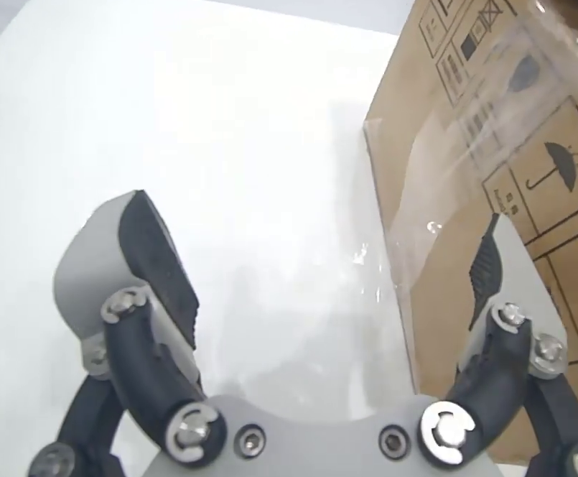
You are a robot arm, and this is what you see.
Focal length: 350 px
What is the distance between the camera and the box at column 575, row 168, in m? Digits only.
0.090
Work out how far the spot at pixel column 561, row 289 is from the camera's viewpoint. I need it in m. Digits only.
0.096
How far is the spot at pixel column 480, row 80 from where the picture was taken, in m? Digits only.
0.131
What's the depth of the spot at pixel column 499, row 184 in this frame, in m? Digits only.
0.123
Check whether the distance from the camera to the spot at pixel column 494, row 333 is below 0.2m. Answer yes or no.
yes
